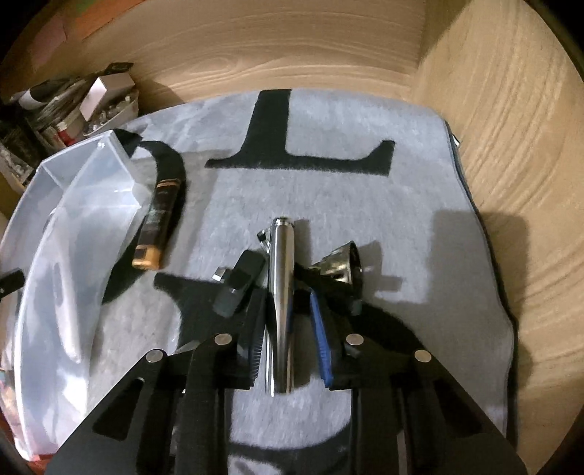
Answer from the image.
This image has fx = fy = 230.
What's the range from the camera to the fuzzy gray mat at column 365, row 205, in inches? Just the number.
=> 6.3
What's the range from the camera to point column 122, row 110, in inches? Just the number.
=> 8.7
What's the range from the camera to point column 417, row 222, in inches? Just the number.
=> 5.9
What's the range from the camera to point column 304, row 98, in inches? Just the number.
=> 9.0
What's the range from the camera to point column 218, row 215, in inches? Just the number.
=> 6.5
